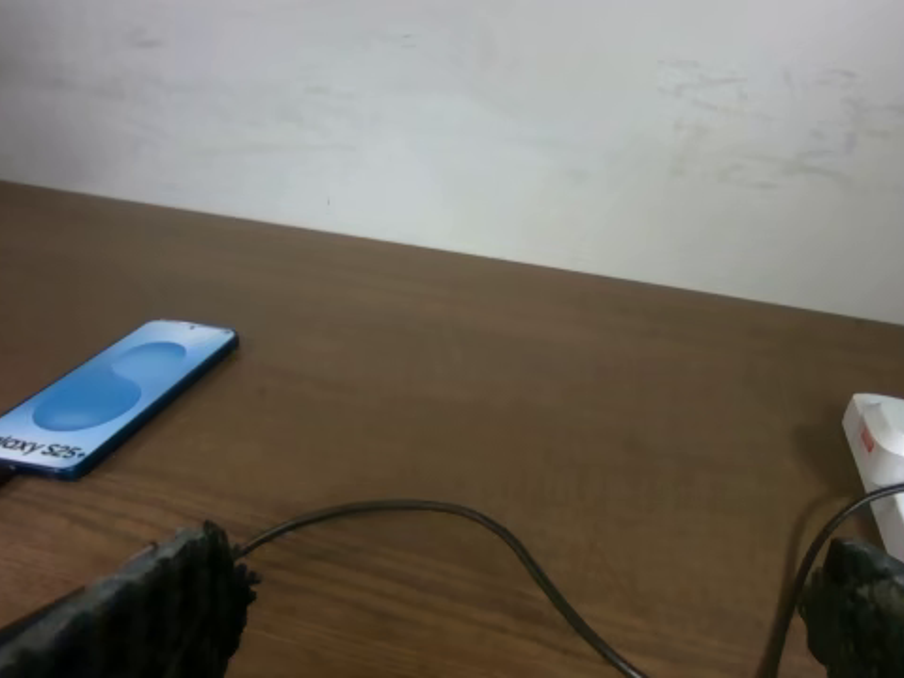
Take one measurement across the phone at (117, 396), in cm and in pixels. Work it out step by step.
True size ≈ 15.8 cm
Opposite edges: (8, 467), (224, 328)
Apparent size = √((224 - 8)² + (467 - 328)²) = 257 px
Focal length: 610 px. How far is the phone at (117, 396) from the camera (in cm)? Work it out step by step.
Distance from the camera = focal length · true size / apparent size = 610 · 15.8 / 257 = 37.5 cm
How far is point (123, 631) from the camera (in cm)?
6.9
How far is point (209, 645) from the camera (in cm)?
8.6
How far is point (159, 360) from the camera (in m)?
0.42
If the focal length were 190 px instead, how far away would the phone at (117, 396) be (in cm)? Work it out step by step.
Distance from the camera = focal length · true size / apparent size = 190 · 15.8 / 257 = 11.7 cm
